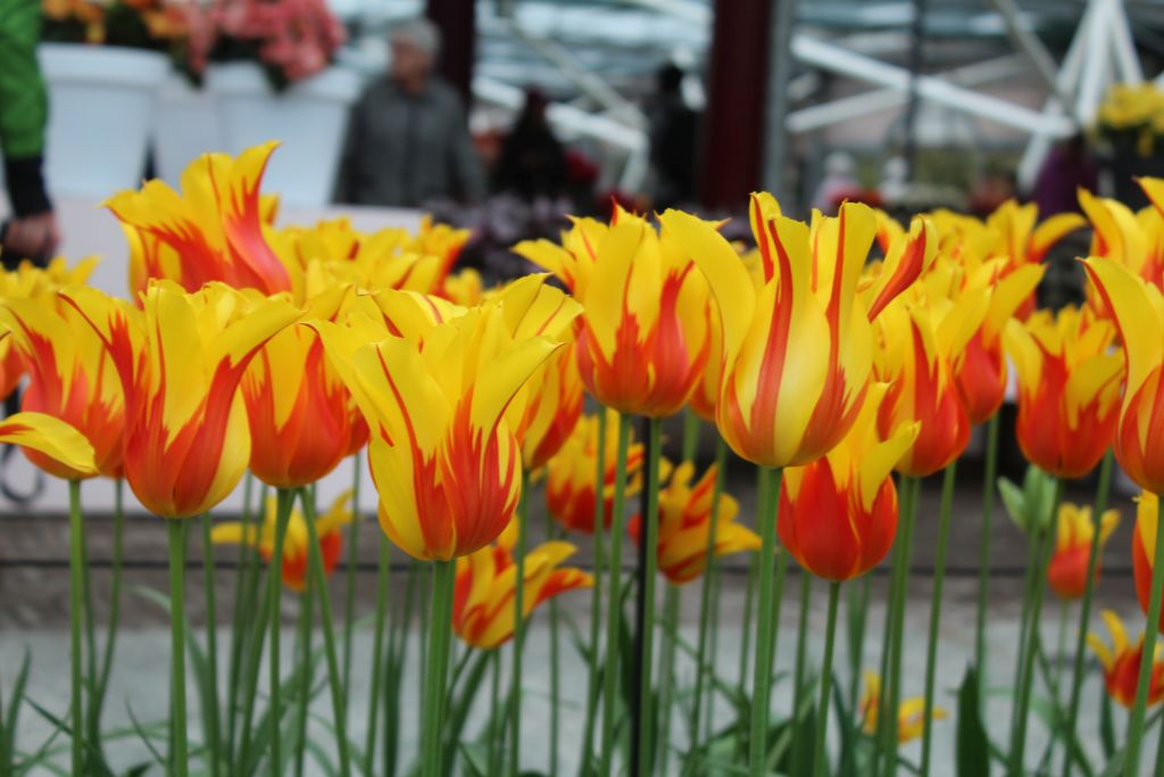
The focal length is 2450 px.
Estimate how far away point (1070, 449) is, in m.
0.86
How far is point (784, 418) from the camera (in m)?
0.69
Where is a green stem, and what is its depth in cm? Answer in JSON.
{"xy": [707, 588], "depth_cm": 94.9}
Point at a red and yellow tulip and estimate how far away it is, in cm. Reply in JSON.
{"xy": [797, 325], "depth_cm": 69.4}
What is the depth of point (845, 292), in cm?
69.4
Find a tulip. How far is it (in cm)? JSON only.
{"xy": [440, 423], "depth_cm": 65.9}
